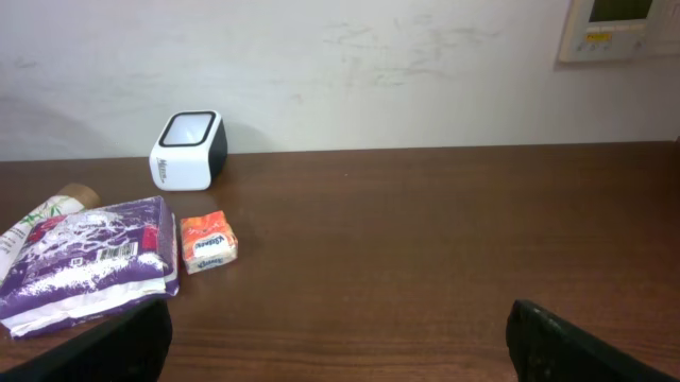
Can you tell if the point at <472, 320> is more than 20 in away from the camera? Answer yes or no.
no
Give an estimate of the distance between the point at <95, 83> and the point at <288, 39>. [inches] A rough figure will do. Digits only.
14
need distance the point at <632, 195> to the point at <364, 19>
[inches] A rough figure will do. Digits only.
18
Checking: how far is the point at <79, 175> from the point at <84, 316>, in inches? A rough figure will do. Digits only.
16
